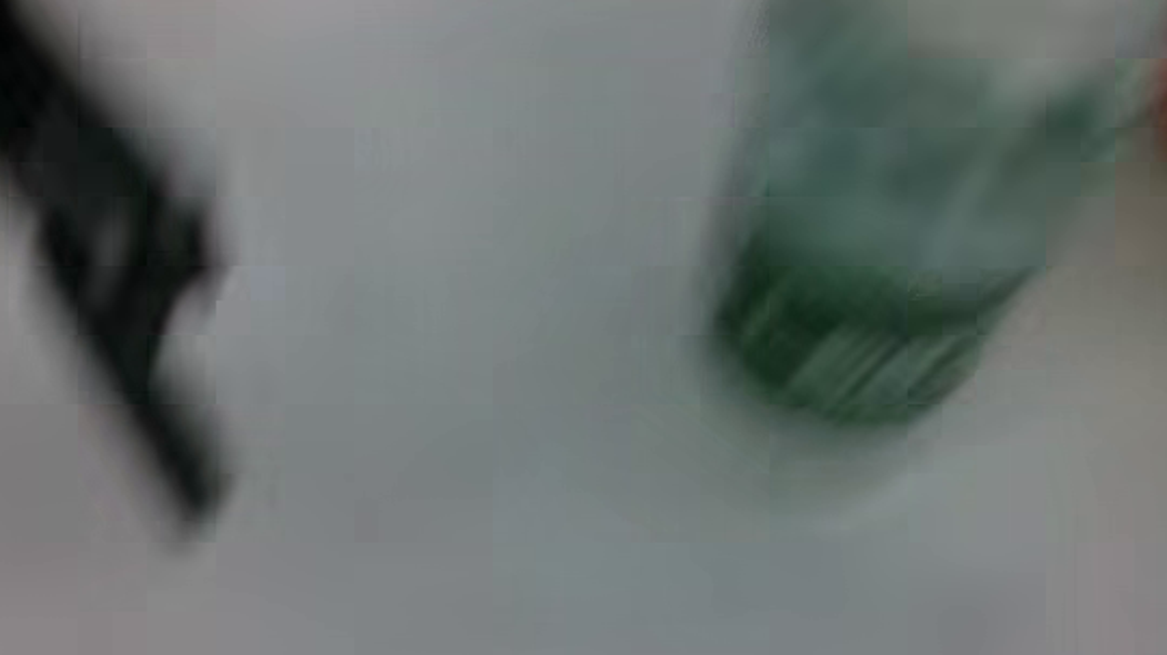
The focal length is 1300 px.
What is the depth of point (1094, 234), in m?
0.30
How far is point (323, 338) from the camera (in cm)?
28.0
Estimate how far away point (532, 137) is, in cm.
30.4
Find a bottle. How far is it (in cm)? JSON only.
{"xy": [969, 3], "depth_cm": 16.7}
